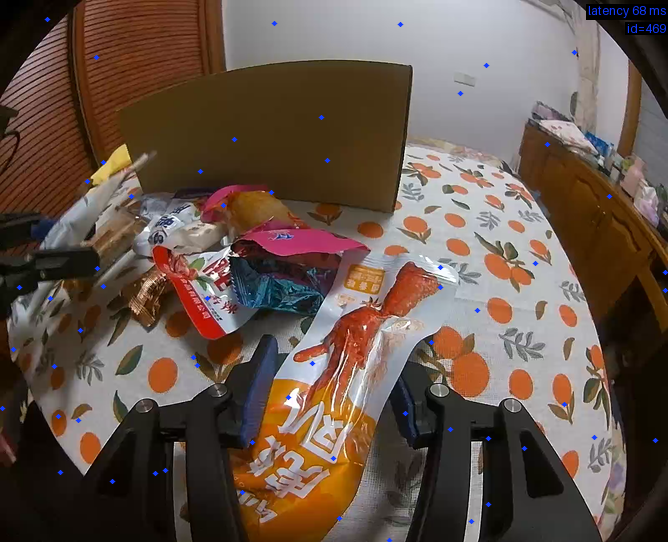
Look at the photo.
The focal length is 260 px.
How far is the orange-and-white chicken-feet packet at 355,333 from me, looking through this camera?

about 11.0 cm

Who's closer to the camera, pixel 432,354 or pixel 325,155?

pixel 432,354

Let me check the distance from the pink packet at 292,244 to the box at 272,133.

about 11.6 cm

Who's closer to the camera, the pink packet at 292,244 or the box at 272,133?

the pink packet

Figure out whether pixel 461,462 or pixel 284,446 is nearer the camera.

pixel 461,462

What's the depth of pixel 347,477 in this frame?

about 6.7 cm

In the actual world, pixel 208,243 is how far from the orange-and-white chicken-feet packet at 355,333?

about 11.1 cm

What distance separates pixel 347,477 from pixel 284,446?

about 2.5 cm

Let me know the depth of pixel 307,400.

about 9.0 cm

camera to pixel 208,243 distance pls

about 15.4 cm

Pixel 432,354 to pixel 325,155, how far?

about 15.6 cm

